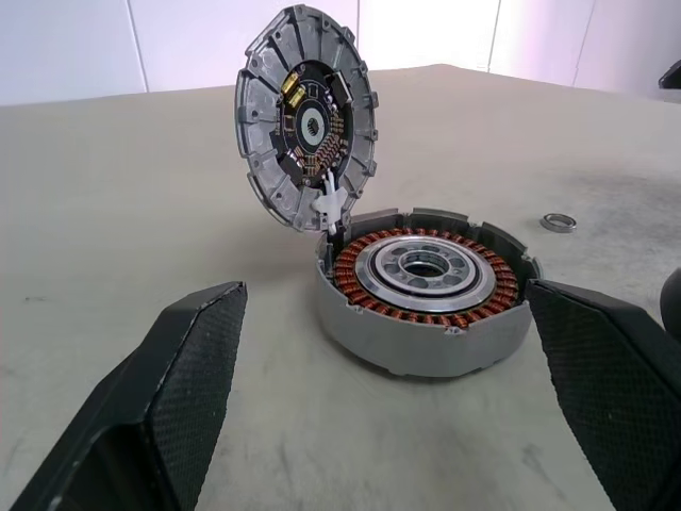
point 465,205 depth value - 10.5 in.
point 9,425 to point 579,437 dist - 6.1 in.
point 637,232 depth - 9.5 in.
point 9,425 distance from viewpoint - 5.0 in.
Euclidean point 347,463–point 160,479 - 2.7 in.
point 579,437 depth estimate - 3.2 in.
farther item, point 347,463 vs point 160,479 - Point 347,463.
line length point 465,205 to point 637,232 - 3.9 in.
